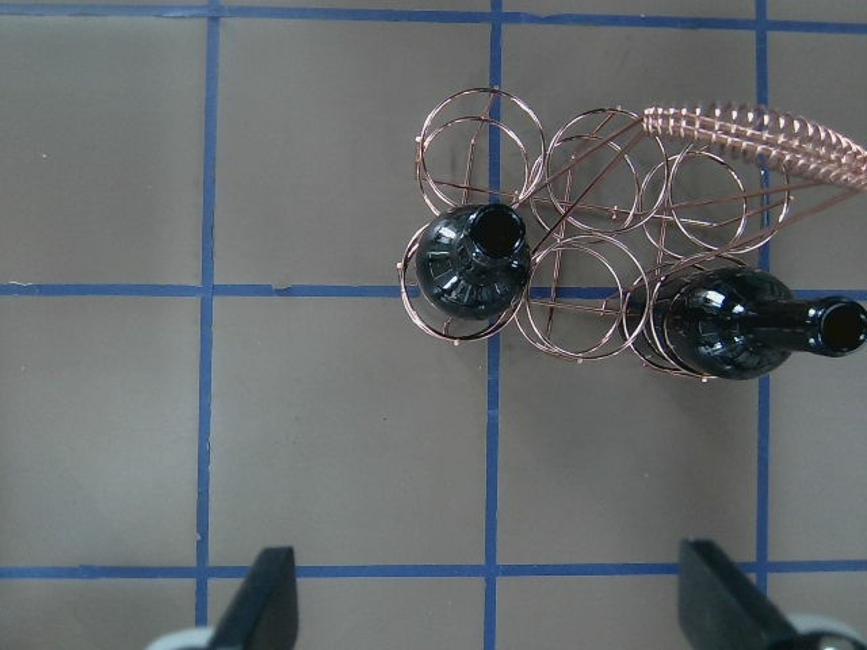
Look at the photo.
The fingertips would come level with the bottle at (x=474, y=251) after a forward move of 0.13 meters.
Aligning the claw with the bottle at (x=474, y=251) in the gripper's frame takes 0.01 meters to the right and 0.08 meters up.
